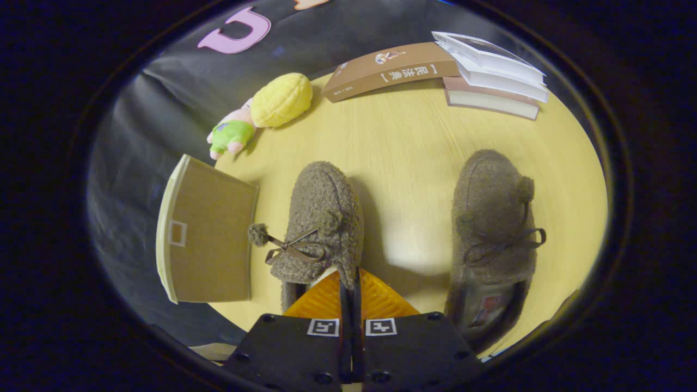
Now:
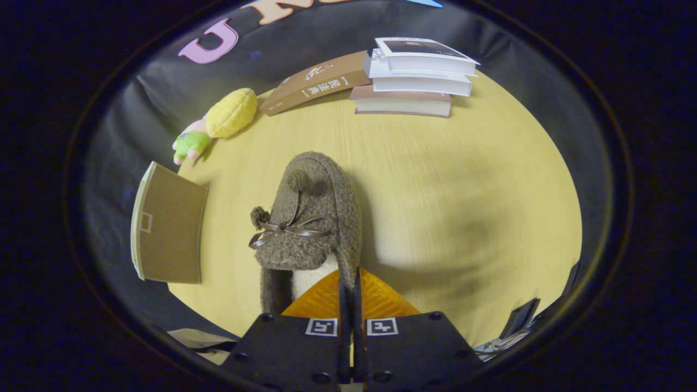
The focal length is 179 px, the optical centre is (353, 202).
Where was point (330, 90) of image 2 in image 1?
[415, 77]
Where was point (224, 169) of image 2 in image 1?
[277, 164]
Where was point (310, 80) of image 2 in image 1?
[386, 65]
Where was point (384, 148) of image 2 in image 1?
[493, 147]
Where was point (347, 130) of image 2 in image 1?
[447, 123]
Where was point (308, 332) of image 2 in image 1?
on the gripper
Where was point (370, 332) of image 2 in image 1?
on the gripper
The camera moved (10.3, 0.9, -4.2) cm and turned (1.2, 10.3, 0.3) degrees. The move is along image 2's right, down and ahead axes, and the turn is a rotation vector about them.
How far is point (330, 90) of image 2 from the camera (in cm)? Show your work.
Same point in image 1: (415, 77)
Lens distortion: too large to triangulate
Depth: about 27.0 cm
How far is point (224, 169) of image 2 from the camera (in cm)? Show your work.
Same point in image 1: (277, 164)
Lens distortion: too large to triangulate
Depth: about 34.3 cm
